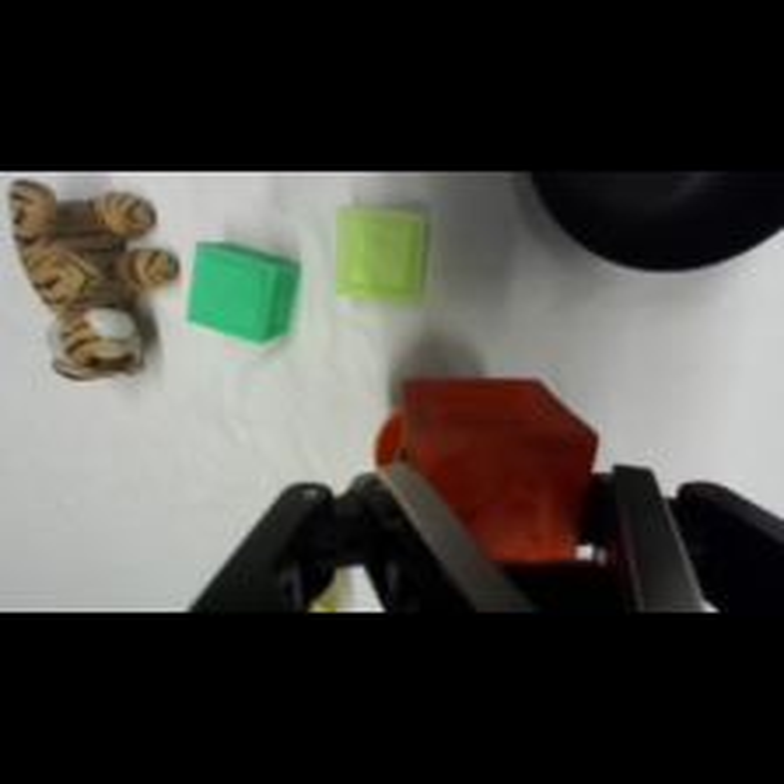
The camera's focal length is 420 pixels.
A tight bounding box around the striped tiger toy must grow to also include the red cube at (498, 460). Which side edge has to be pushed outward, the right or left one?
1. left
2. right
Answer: 2
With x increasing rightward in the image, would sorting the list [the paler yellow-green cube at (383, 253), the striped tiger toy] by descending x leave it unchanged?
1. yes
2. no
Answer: 1
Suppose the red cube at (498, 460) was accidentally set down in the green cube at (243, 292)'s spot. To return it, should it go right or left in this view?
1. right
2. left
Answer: 1
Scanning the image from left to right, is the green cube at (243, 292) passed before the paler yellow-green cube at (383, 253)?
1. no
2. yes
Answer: 2
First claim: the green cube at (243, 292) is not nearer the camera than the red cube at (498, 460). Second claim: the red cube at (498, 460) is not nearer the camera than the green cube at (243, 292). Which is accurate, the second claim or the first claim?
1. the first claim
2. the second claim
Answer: 1
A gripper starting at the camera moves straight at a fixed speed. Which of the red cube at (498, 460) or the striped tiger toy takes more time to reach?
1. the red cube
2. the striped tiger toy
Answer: 2
